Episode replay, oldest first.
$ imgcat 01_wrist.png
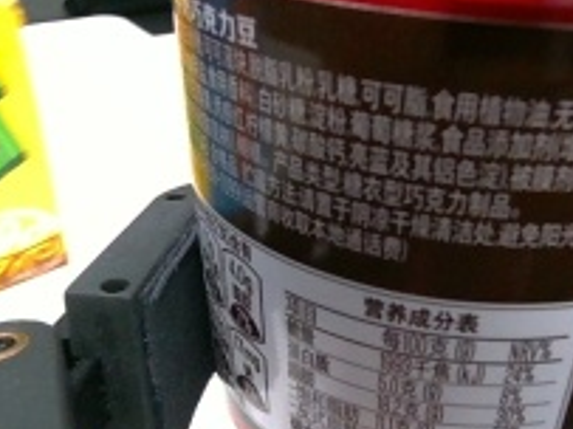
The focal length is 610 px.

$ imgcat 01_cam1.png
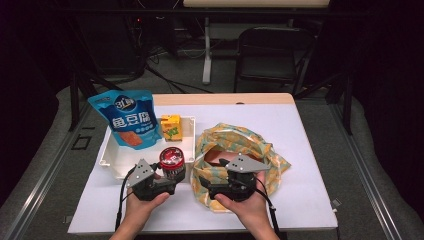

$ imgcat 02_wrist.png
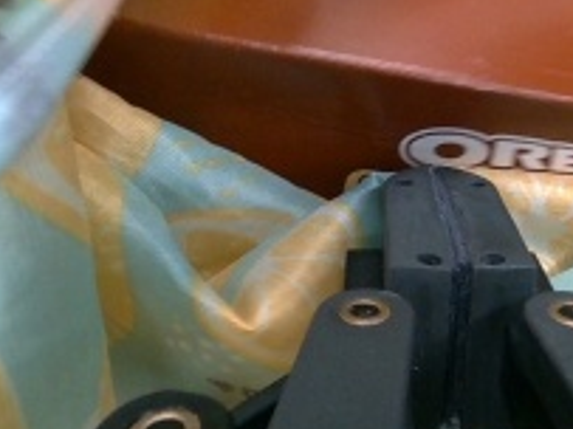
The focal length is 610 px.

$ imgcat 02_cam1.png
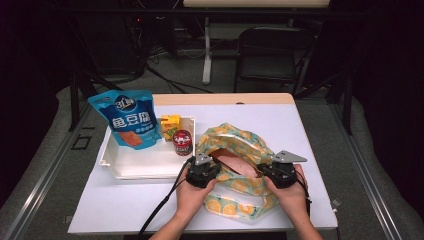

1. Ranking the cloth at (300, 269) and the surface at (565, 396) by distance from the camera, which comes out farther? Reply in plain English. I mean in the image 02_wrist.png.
Of the cloth at (300, 269) and the surface at (565, 396), the one with the larger depth is the cloth at (300, 269).
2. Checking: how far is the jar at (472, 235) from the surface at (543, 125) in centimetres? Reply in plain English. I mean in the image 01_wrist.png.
Going straight from the jar at (472, 235) to the surface at (543, 125) covers 1.1 cm.
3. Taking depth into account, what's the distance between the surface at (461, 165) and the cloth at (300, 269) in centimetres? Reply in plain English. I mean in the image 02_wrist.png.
A straight line from the surface at (461, 165) to the cloth at (300, 269) would be 3.7 cm long.
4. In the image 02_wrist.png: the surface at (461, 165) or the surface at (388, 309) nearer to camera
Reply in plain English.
Depth-wise, of the surface at (461, 165) and the surface at (388, 309), the nearer is the surface at (388, 309).
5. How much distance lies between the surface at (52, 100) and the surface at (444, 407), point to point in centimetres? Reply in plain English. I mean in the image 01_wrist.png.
From the surface at (52, 100) to the surface at (444, 407) it is 25.2 cm.
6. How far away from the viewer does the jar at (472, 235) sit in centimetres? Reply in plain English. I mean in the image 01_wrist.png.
From the look of it, the jar at (472, 235) is 5.1 cm from the camera.
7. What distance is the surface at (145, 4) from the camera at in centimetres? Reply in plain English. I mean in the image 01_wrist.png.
The range from the camera to the surface at (145, 4) is 121.4 cm.
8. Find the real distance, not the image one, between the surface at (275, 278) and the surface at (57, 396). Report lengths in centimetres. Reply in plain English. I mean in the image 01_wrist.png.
A straight line from the surface at (275, 278) to the surface at (57, 396) would be 2.4 cm long.
